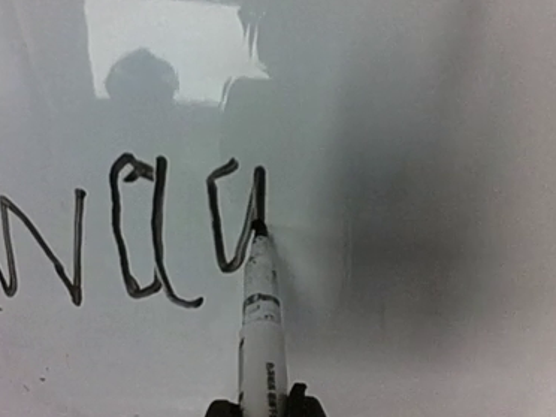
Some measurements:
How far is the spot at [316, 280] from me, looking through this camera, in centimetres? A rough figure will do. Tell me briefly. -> 14 centimetres or so.
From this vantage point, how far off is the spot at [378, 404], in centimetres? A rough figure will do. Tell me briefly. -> About 16 centimetres.
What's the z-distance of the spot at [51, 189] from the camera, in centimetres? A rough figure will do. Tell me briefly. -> The depth is 14 centimetres.
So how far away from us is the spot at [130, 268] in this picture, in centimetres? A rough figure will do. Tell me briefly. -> Estimated at 15 centimetres.
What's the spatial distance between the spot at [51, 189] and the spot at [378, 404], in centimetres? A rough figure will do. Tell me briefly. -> Straight line: 12 centimetres.
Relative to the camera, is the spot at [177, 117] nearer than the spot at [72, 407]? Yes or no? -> yes
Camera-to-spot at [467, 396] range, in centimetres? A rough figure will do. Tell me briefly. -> Somewhere near 16 centimetres.
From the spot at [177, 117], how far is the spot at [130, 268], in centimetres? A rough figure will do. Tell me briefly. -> Somewhere around 5 centimetres.
